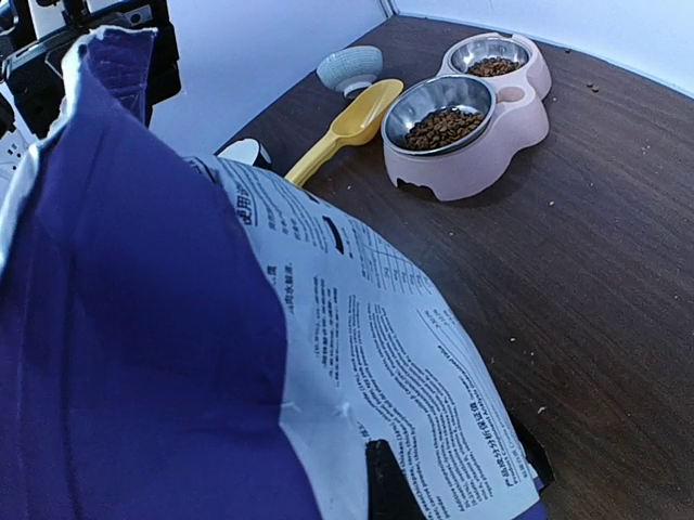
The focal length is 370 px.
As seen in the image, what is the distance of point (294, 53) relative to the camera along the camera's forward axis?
0.708 metres

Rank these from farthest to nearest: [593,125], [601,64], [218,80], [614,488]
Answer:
[218,80]
[601,64]
[593,125]
[614,488]

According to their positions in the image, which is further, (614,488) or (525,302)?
(525,302)

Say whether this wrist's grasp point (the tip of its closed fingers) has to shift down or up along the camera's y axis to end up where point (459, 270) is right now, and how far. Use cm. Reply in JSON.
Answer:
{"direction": "up", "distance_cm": 4.2}

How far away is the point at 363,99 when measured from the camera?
19.31 inches

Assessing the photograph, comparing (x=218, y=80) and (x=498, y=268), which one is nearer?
(x=498, y=268)

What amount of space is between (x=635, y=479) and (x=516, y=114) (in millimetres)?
376

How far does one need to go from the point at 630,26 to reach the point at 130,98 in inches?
23.43

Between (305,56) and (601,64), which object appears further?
(305,56)

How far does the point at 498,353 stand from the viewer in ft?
0.958

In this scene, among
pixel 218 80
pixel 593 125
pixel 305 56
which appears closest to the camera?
pixel 593 125

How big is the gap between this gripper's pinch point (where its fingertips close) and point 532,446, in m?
0.224

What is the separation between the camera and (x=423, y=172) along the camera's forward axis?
38.4 cm

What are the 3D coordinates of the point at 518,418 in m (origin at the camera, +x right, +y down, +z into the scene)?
(0.134, 0.130, 0.257)

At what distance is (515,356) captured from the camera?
284 mm

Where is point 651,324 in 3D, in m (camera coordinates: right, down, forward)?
(0.256, 0.058, 0.240)

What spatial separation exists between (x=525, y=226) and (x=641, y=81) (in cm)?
31.6

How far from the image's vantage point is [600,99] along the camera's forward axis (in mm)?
378

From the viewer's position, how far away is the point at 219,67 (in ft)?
2.108

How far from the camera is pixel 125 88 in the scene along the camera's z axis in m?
0.127

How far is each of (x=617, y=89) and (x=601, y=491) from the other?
1.561 feet

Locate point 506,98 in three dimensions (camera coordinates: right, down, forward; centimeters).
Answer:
(18.5, -19.1, 38.7)

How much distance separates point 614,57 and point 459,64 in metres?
0.255

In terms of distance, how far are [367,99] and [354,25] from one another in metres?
0.406

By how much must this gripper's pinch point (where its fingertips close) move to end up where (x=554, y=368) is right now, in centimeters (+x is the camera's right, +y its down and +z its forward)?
(16.6, 3.8, 17.2)

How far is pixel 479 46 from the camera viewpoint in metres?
0.464

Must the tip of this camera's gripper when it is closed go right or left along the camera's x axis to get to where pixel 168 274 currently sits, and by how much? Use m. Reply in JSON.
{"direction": "left", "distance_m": 0.044}
